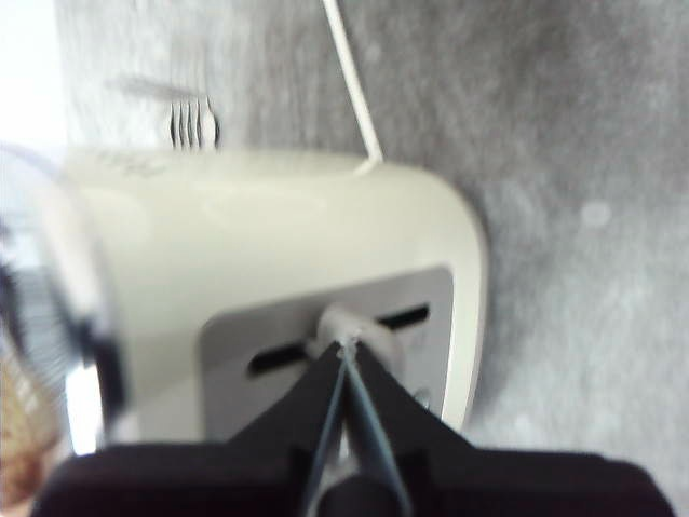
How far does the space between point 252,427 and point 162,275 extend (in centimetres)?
5.6

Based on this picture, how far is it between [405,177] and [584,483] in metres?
0.171

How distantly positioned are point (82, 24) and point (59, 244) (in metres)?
0.710

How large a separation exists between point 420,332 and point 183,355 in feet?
0.311

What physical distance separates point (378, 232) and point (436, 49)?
0.119 m

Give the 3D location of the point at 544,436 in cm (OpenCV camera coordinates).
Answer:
(9.3, 8.3, 22.7)

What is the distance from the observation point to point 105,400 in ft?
0.389

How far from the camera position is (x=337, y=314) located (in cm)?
15.2

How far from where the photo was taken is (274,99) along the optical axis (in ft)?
1.173

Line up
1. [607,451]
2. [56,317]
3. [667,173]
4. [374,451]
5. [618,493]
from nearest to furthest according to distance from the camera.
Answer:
[618,493]
[374,451]
[56,317]
[667,173]
[607,451]

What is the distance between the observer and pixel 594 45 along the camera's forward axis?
0.186 m

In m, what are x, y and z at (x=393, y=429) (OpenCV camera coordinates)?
(0.009, 0.030, 0.085)

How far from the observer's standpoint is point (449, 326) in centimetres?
20.1

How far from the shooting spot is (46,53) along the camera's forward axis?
2.742 ft

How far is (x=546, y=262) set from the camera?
213 mm

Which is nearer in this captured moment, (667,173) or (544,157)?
(667,173)

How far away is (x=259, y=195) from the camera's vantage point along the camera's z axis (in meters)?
0.157

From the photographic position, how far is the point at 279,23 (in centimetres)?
34.0

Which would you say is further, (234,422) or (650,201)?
(650,201)

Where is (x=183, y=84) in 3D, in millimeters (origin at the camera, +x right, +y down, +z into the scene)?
(-155, -167, 471)

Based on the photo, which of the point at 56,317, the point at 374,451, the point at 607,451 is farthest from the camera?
the point at 607,451

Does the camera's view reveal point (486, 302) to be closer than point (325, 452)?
No

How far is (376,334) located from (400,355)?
0.012 meters
